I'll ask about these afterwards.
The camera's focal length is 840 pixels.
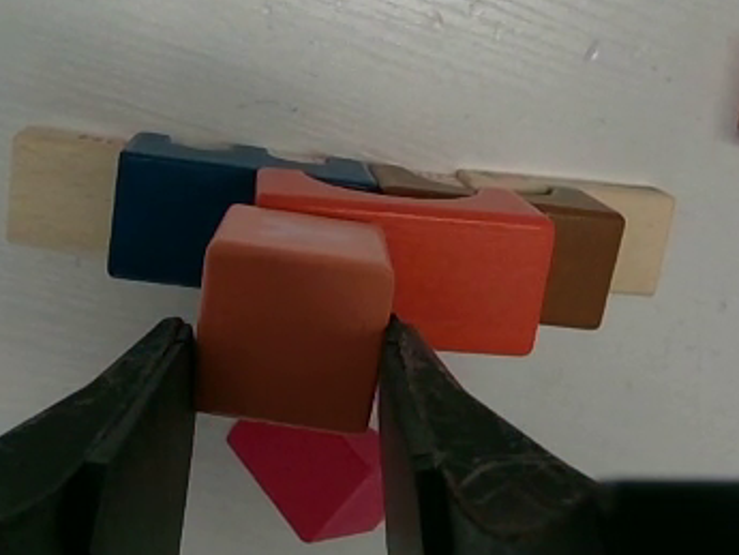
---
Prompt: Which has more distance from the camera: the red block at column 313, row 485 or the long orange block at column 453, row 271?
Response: The red block

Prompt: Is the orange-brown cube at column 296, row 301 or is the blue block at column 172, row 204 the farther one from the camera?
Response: The blue block

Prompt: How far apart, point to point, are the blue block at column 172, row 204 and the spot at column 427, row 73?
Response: 8.4 centimetres

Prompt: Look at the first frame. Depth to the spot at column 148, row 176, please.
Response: 18.4 centimetres

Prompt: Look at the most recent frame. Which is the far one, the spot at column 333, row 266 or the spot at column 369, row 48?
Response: The spot at column 369, row 48

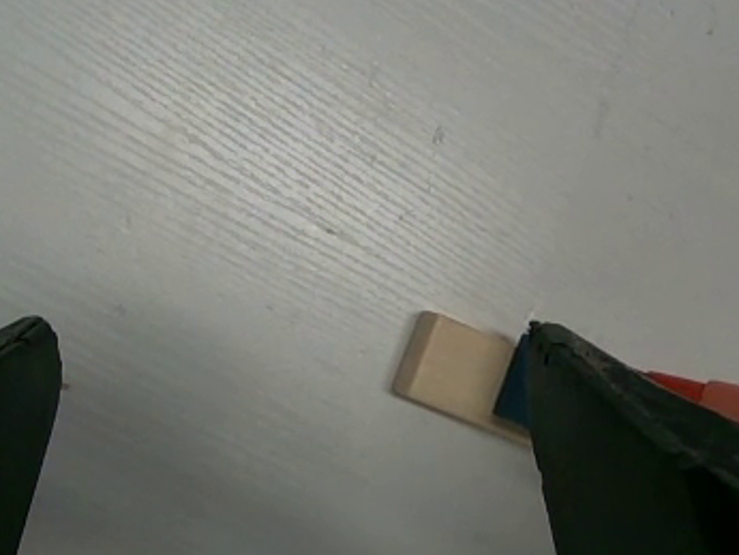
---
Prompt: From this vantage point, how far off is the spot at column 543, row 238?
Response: 31.3 centimetres

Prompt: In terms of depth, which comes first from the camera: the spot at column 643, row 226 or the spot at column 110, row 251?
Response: The spot at column 110, row 251

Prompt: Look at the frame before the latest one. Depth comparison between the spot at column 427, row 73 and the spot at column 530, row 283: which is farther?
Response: The spot at column 427, row 73

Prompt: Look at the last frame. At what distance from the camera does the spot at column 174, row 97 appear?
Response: 27.2 centimetres

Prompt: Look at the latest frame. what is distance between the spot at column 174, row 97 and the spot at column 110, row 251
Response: 5.5 centimetres

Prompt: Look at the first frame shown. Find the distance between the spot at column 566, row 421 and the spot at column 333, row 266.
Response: 15.9 centimetres

